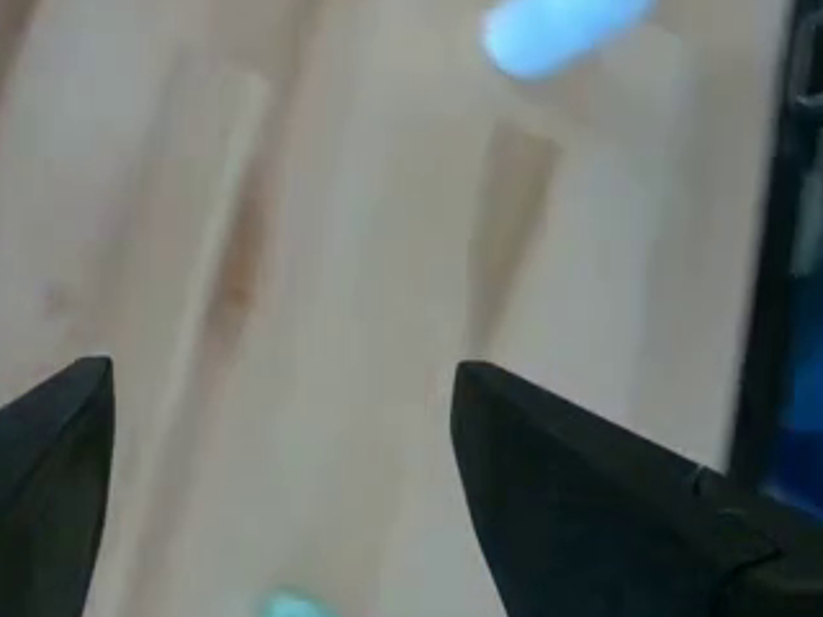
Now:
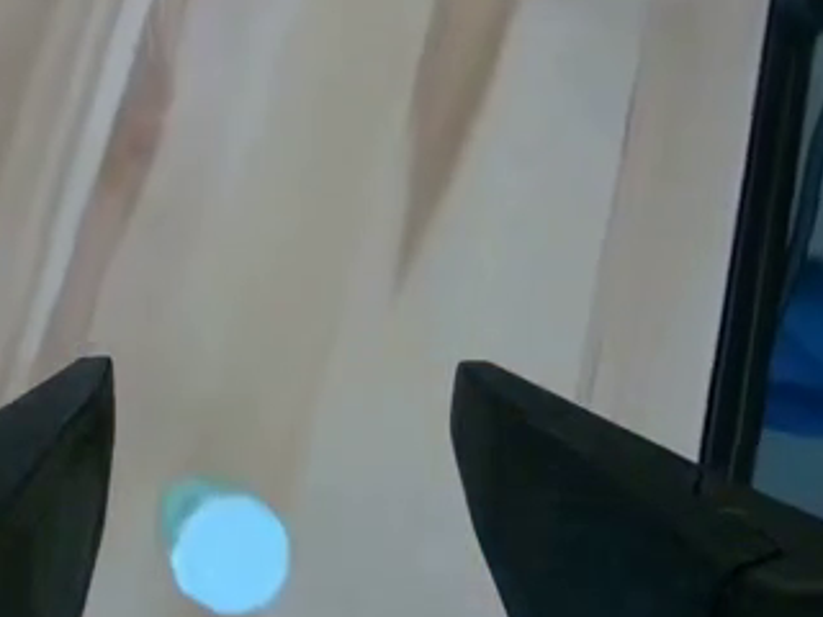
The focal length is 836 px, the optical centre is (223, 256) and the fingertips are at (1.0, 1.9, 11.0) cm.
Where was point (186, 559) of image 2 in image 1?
out of view
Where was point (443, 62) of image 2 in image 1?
[498, 208]
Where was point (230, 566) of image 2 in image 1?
out of view
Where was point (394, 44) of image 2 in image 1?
[458, 192]
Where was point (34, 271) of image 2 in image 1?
[147, 407]
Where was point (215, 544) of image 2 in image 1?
out of view
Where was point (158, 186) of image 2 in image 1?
[258, 328]
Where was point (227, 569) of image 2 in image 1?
out of view
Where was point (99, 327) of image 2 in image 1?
[202, 459]
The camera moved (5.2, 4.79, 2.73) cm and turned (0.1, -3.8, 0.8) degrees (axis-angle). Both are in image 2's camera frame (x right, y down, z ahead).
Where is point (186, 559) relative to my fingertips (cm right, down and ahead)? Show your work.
Same point in image 1: out of view, so can't triangulate
Depth ≈ 19.1 cm
Right of the camera = (x - centre x) × depth / focal length = (186 - 223) × 19.1 / 836 = -0.8 cm
Down from the camera = (y - centre y) × depth / focal length = (559 - 256) × 19.1 / 836 = 6.9 cm
From the fingertips = (right, down, depth) - fingertips = (-0.8, 6.9, 19.1) - (1.0, 1.9, 11.0) = (-1.8, 5.0, 8.1) cm
Would closing now pinch that exact spot? no
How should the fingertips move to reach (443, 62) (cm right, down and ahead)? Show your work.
Same point in image 1: (498, 208)
Lens distortion: small
With the camera's turn undone = (498, 208) rotated by (-0.1, 3.8, -0.8) degrees = (560, 204)
Parallax in y = 204 - 62 = 142 px
Pixels from centre = 204 - 256 = -52 px
Depth = (focal length × move down - pixels from centre × move ahead) / parallax = (836 × 4.79 - (-52) × 2.73) / 142 = (4004.44 - (-141.96)) / 142 = 4146.4 / 142 = 29.2 cm
Right of the camera = (x - centre x) × depth / focal length = (443 - 223) × 29.2 / 836 = 7.7 cm
Down from the camera = (y - centre y) × depth / focal length = (62 - 256) × 29.2 / 836 = -6.8 cm
From the fingertips = (right, down, depth) - fingertips = (7.7, -6.8, 29.2) - (1.0, 1.9, 11.0) = (6.7, -8.7, 18.2) cm
Would closing now pinch that exact spot? no
